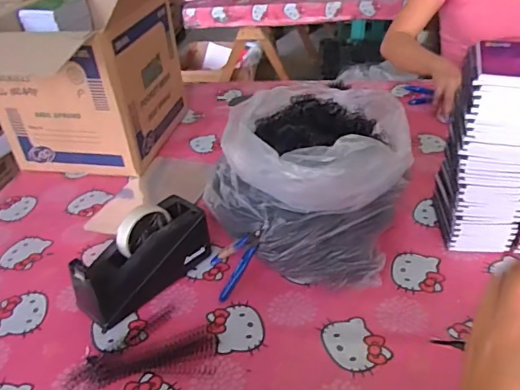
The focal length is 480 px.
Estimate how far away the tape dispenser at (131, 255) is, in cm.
69.3
